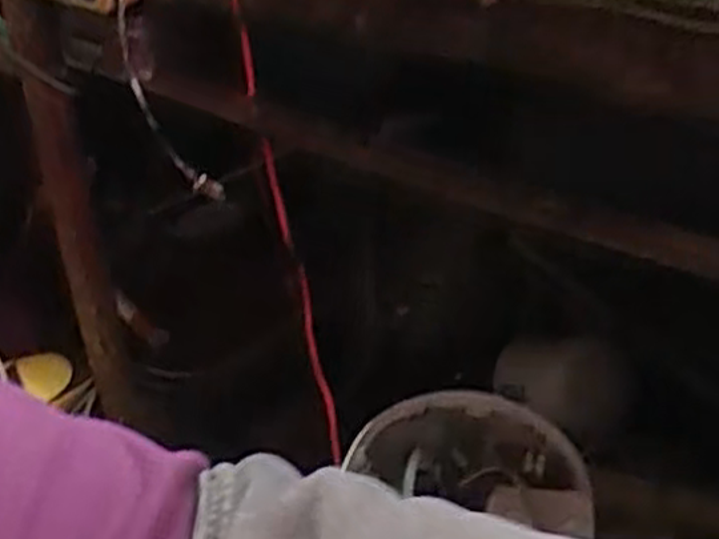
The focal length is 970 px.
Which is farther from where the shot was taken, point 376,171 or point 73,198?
point 73,198

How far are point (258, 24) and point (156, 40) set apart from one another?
0.449 feet

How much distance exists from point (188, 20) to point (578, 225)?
0.300 metres

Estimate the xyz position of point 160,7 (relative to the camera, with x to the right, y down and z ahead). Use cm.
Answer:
(-14.4, -19.0, 69.0)

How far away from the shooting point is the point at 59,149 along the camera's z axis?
1030 mm

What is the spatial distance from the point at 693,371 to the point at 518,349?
22.8cm

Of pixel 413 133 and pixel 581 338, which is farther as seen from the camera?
pixel 581 338

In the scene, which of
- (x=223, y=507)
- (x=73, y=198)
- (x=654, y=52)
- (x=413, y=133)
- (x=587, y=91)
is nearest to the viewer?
(x=223, y=507)

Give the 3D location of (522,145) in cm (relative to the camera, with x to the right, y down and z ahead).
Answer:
(10.5, -8.0, 63.2)

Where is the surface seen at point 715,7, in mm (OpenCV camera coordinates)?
(147, -108, 409)

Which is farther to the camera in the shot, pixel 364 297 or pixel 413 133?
pixel 364 297

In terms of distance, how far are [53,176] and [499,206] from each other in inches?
23.55

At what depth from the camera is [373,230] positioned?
1.332 m

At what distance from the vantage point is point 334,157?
73.3cm

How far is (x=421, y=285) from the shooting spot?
1.332 meters

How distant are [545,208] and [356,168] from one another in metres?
0.170

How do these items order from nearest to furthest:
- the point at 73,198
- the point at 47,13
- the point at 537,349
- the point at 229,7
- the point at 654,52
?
the point at 654,52 < the point at 229,7 < the point at 47,13 < the point at 73,198 < the point at 537,349

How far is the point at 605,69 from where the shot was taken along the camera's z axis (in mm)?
478

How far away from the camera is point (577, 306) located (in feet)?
3.642

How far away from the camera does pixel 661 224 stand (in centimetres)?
56.9

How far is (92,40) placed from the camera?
2.551 ft

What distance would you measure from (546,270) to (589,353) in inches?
4.94

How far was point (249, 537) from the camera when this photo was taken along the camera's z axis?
21.6 centimetres
